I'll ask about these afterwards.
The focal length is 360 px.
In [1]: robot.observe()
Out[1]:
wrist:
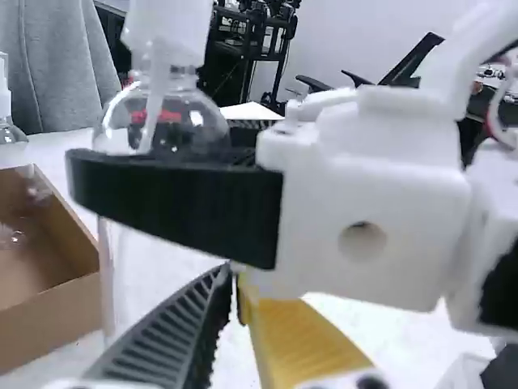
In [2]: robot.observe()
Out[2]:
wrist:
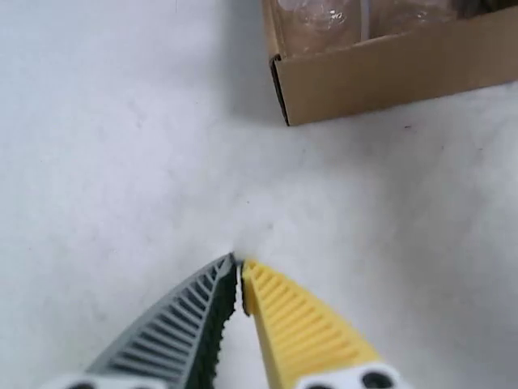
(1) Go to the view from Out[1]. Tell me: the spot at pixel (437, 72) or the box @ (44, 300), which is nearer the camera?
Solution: spot at pixel (437, 72)
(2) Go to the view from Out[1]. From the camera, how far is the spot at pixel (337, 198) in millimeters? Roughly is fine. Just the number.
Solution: 85
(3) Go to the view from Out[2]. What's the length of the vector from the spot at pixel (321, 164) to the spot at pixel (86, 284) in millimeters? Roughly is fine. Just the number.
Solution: 142
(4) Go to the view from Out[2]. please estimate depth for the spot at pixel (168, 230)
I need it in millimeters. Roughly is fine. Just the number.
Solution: 200
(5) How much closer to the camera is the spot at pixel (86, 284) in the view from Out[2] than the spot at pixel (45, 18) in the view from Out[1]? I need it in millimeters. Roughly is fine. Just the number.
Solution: 206
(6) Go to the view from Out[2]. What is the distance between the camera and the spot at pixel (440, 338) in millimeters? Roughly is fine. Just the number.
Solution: 148
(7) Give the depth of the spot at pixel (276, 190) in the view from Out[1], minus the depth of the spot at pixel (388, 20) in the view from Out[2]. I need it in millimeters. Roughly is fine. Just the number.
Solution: -140
